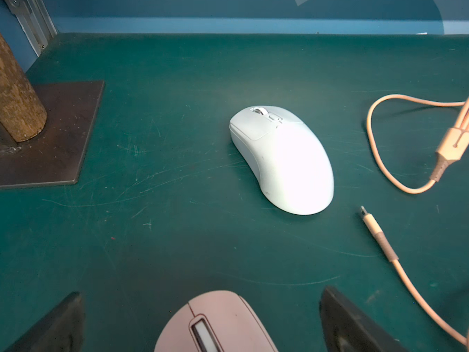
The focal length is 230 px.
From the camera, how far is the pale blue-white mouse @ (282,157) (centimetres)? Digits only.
18.7
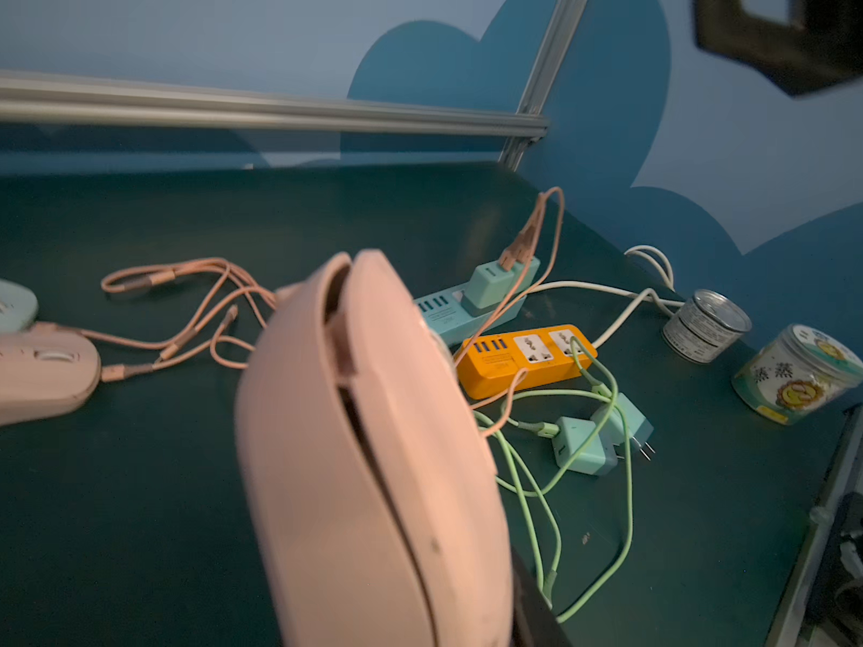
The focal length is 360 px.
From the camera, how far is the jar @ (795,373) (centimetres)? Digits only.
40.2
